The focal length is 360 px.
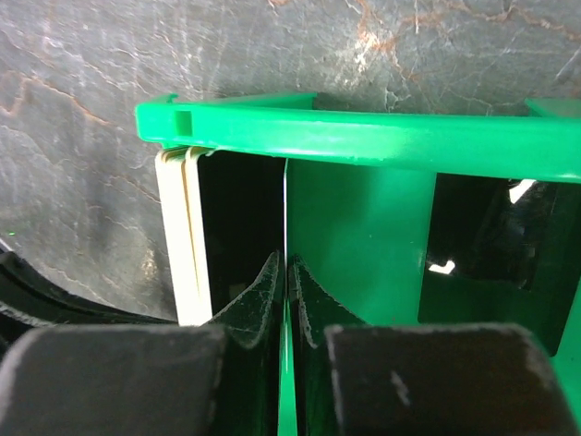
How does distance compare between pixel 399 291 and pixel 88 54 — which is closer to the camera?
pixel 399 291

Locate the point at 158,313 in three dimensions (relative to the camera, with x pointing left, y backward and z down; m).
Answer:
(0.096, -0.263, 0.070)

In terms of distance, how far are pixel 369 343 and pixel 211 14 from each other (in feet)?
0.570

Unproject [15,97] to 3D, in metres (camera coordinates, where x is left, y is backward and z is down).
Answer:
(0.193, -0.252, -0.085)

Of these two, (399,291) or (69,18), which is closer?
(399,291)

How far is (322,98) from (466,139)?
92 mm

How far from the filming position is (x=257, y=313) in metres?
0.086

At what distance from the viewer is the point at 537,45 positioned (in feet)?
0.387

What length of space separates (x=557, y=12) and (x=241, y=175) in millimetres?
116

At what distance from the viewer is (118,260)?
0.263 m

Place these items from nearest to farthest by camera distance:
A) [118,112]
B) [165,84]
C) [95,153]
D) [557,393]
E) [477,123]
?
[557,393] → [477,123] → [165,84] → [118,112] → [95,153]

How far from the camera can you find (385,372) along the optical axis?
3.2 cm

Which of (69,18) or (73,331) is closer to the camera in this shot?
(73,331)

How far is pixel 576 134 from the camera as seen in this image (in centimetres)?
6.6

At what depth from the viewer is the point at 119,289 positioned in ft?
0.903

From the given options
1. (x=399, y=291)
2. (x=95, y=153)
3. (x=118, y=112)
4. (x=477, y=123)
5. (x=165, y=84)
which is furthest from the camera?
(x=95, y=153)

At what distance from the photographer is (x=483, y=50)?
12.5 centimetres

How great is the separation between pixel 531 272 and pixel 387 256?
2.13 inches

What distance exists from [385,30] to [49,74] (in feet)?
0.695

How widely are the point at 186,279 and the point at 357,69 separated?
0.356 ft

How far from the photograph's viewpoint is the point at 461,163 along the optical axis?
0.075 metres

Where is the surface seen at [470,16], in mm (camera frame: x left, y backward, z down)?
(-62, -123, -69)

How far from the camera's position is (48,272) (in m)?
0.316
